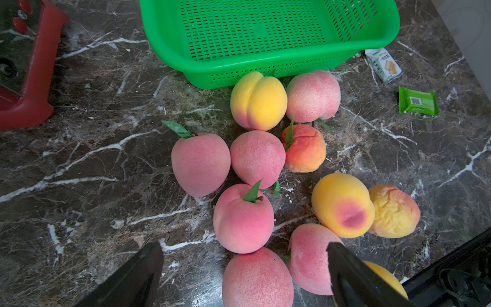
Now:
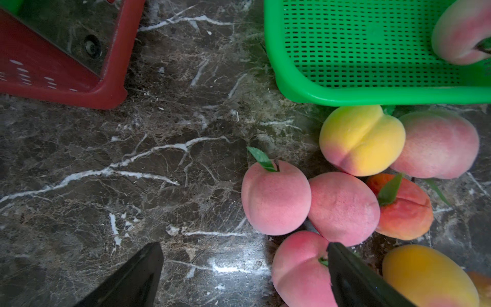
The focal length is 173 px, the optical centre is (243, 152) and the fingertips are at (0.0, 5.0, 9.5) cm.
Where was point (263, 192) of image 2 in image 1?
[181, 153]
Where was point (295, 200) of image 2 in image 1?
[207, 151]
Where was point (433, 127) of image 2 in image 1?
[304, 79]
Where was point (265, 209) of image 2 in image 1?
[185, 166]
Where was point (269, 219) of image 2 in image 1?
[190, 173]
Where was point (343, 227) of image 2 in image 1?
[254, 166]
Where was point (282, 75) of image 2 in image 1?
[172, 63]
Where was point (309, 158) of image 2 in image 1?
[234, 132]
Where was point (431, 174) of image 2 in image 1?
[316, 114]
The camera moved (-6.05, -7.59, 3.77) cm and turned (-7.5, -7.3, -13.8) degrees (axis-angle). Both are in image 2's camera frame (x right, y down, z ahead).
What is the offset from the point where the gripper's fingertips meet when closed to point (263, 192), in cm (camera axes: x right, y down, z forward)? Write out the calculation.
Match in image 1: (181, 153)
Lens distortion: small
Corrected for the turn = (181, 153) rotated by (7.5, 7.3, 13.8) degrees = (208, 119)
Disparity in y = 119 − 192 = -73 px
Pixels from centre = 119 − 152 = -33 px
Depth = (focal length × move down − pixels from centre × move ahead) ÷ disparity = (173 × (-7.59) − (-33) × 3.77) ÷ (-73) = (-1313.07 − (-124.41)) ÷ (-73) = -1188.66 ÷ (-73) = 16.3 cm
Right of the camera ≈ 1.9 cm
Down from the camera ≈ 3.5 cm
Offset = (right, down, depth) − fingertips = (1.9, 3.5, 16.3) − (0.0, 5.0, 9.5) = (1.9, -1.5, 6.8) cm
Would the fingertips close on that exact spot? no
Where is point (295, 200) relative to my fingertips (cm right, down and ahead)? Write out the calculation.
Match in image 1: (207, 151)
Lens distortion: small
Corrected for the turn = (207, 151) rotated by (7.5, 7.3, 13.8) degrees = (233, 123)
Disparity in y = 123 − 200 = -77 px
Pixels from centre = 123 − 152 = -29 px
Depth = (focal length × move down − pixels from centre × move ahead) ÷ disparity = (173 × (-7.59) − (-29) × 3.77) ÷ (-77) = (-1313.07 − (-109.33)) ÷ (-77) = -1203.74 ÷ (-77) = 15.6 cm
Right of the camera ≈ 4.6 cm
Down from the camera ≈ 4.0 cm
Offset = (right, down, depth) − fingertips = (4.6, 4.0, 15.6) − (0.0, 5.0, 9.5) = (4.6, -1.0, 6.1) cm
Would the fingertips close on that exact spot? no
